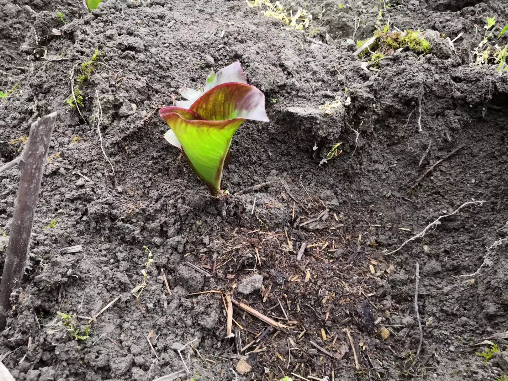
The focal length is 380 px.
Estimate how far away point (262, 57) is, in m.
0.559
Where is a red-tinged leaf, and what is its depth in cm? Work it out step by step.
Location: (203, 141)
Endpoints: (177, 107), (220, 188)
Apparent size = √((220 − 177)² + (188 − 107)²) = 92 px
Real size ≈ 9.6 cm
Depth = focal length × real size ÷ apparent size = 380 × 9.6 ÷ 92 = 39.7 cm
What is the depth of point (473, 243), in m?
0.461
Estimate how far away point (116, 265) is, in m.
0.415
